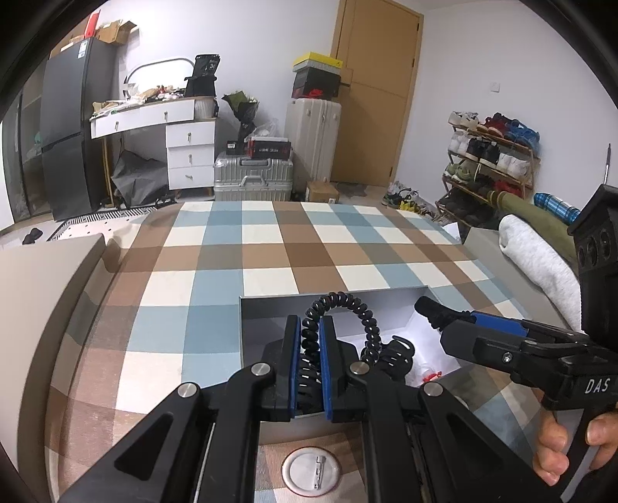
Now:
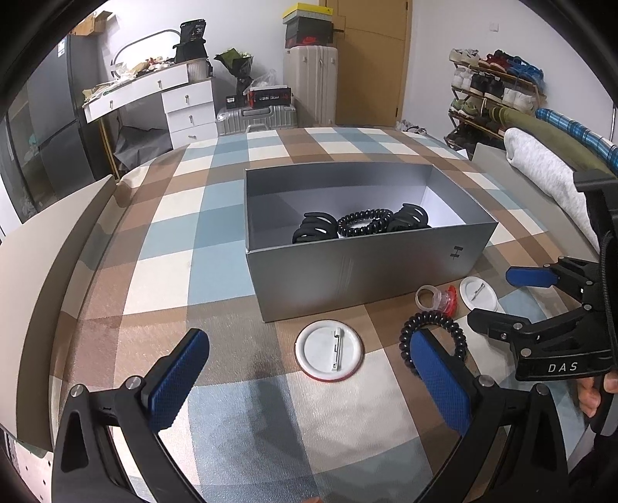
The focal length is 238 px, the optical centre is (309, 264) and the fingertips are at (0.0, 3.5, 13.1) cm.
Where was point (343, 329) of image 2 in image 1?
[325, 456]
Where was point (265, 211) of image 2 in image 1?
[258, 331]
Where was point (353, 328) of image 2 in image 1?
[334, 454]
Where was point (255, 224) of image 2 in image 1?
[248, 341]
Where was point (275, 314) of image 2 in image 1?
[265, 440]
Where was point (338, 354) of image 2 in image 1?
[319, 476]
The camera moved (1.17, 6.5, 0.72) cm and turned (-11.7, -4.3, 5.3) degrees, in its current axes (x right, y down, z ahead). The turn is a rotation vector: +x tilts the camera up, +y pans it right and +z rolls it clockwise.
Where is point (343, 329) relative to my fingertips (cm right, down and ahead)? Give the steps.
Match in image 1: (325, 456)
Lens distortion: too large to triangulate
Depth ~ 14.7 cm
Right of the camera = (x - centre x) * depth / focal length = (343 - 309) * 14.7 / 238 = 2.1 cm
Down from the camera = (y - centre y) * depth / focal length = (329 - 264) * 14.7 / 238 = 4.0 cm
From the fingertips = (right, down, depth) - fingertips = (2.1, 4.0, 14.7) - (0.0, 3.5, 13.1) = (2.1, 0.5, 1.6) cm
Between the fingers? maybe
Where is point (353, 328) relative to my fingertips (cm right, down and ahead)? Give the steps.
Match in image 1: (334, 454)
Lens distortion: too large to triangulate
Depth ~ 15.2 cm
Right of the camera = (x - centre x) * depth / focal length = (353 - 309) * 15.2 / 238 = 2.8 cm
Down from the camera = (y - centre y) * depth / focal length = (328 - 264) * 15.2 / 238 = 4.1 cm
From the fingertips = (right, down, depth) - fingertips = (2.8, 4.1, 15.2) - (0.0, 3.5, 13.1) = (2.8, 0.6, 2.1) cm
Between the fingers? no
